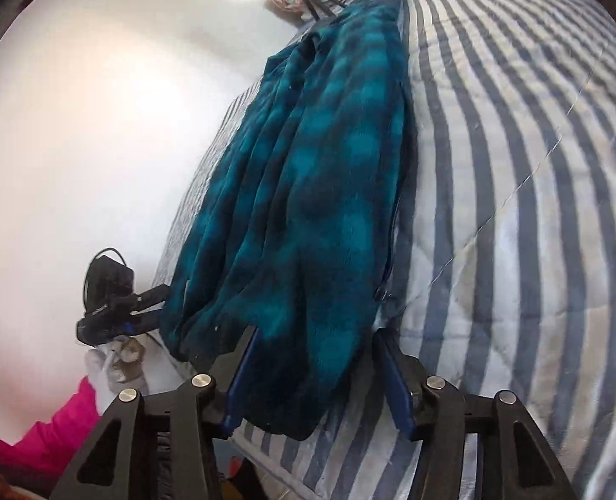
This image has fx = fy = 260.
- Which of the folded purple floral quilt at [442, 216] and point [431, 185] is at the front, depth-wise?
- not in the image
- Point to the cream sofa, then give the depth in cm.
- not in the image
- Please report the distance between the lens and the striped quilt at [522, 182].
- approximately 8 cm
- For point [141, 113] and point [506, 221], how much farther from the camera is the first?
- approximately 51 cm
